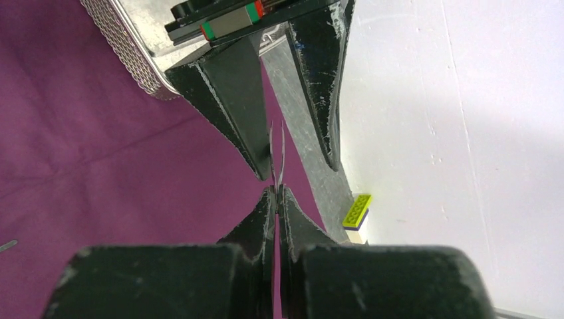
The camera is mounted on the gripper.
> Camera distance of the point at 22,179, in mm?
Approximately 241 millimeters
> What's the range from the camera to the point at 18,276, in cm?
Approximately 23.5 centimeters
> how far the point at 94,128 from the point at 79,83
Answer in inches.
Approximately 1.8 inches
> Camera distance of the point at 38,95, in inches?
Approximately 10.0 inches
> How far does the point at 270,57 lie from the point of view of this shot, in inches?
Approximately 19.0 inches
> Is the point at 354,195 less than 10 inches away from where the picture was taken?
Nope
